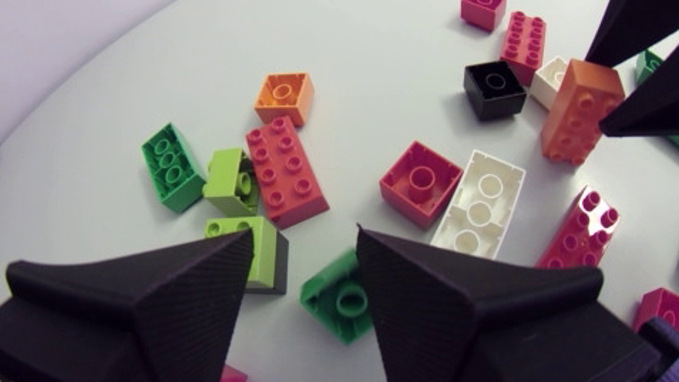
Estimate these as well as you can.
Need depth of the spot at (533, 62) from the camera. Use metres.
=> About 0.177 m.
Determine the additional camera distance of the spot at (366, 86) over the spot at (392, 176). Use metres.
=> About 0.058 m.
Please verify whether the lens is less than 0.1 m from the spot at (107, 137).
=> No.
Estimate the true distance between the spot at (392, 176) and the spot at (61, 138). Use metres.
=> About 0.398 m.
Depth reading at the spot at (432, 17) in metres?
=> About 0.243 m.
